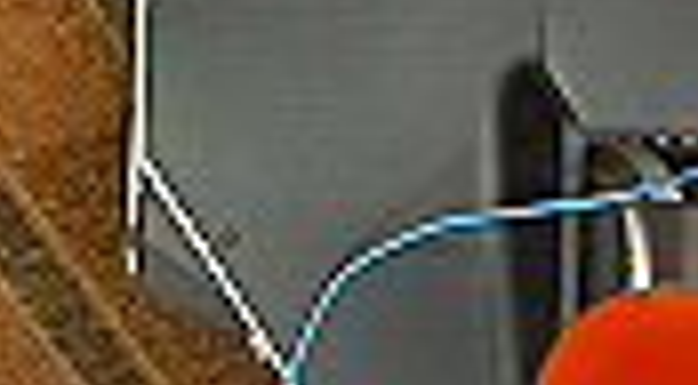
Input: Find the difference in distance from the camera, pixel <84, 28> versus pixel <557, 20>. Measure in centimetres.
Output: 24.2 cm
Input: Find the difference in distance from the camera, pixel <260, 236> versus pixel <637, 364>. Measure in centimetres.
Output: 24.8 cm
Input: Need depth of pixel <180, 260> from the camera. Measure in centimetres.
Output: 38.2 cm
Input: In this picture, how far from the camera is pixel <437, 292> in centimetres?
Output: 40.0 cm
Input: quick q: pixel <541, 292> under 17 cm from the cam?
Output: Nope
